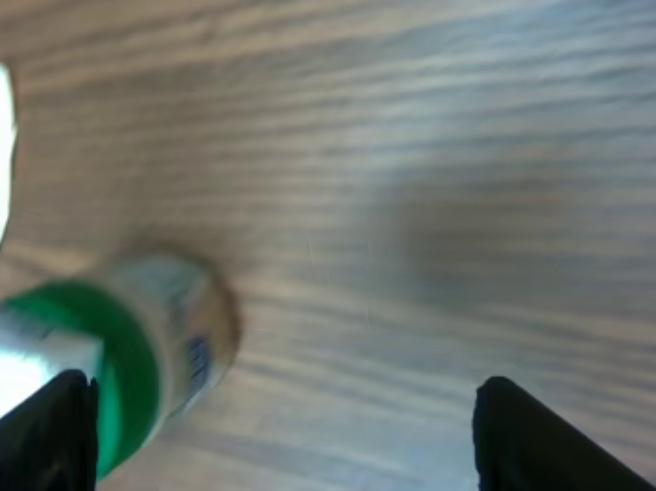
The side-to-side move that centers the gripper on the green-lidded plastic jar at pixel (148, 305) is 2.1 inches to the left.
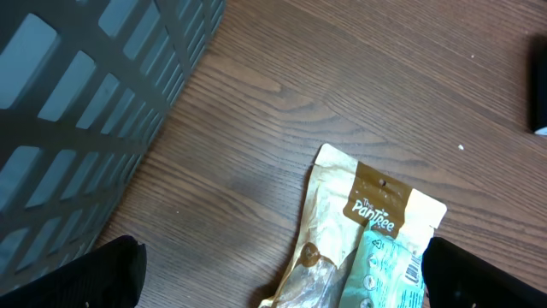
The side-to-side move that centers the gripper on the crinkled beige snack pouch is 3.2 inches to the right.
